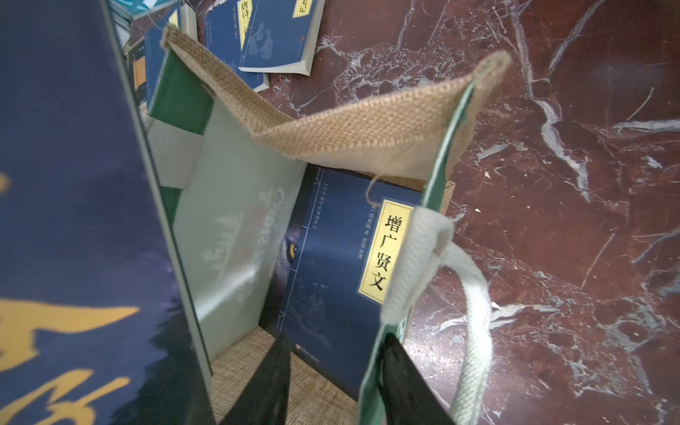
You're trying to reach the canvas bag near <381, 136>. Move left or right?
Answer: Right
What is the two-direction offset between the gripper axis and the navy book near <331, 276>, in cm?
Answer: Left by 0.4 centimetres; down by 8.8 centimetres
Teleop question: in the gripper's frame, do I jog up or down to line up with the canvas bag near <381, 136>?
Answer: Up
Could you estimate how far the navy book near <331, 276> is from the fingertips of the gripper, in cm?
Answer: 16.4 centimetres
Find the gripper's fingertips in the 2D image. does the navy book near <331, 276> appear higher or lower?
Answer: Higher
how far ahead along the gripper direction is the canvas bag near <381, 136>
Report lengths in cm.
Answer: 4.2 centimetres
